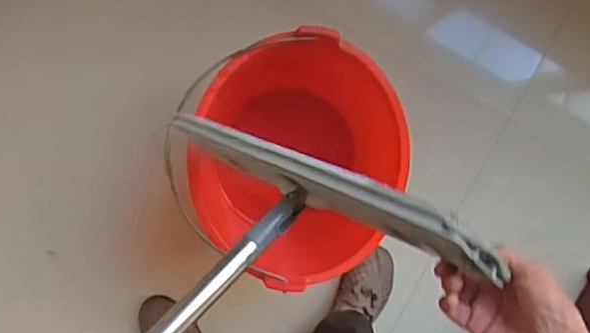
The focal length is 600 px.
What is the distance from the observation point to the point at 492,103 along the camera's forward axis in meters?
1.061

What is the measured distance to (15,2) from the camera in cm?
100.4

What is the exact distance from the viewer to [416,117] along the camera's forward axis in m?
1.187

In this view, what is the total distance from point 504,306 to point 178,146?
46.1 centimetres

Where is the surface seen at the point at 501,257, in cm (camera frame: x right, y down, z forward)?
(16.5, 7.2, 47.8)

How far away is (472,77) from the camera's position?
3.575 ft

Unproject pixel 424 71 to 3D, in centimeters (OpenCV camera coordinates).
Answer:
(25.7, -18.8, 118.8)

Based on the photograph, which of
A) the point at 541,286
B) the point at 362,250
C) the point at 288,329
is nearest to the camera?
the point at 541,286

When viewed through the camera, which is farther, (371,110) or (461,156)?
(461,156)

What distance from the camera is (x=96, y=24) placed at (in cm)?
104.3

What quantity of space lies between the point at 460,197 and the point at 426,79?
244 millimetres

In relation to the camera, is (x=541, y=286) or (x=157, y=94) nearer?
(x=541, y=286)

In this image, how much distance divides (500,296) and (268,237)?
0.215 m

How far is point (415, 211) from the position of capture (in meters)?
0.452

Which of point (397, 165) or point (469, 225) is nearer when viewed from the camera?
point (397, 165)

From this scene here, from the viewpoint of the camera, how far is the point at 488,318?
19.86 inches

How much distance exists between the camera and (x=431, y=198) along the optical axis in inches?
44.84

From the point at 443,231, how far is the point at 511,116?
694 mm

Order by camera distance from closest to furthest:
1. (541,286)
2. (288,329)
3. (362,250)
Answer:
(541,286) < (362,250) < (288,329)

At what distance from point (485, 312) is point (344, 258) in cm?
33.6

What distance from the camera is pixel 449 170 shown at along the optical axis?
3.673 feet

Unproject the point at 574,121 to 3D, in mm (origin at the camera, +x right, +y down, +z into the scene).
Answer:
(963, -155, 2071)
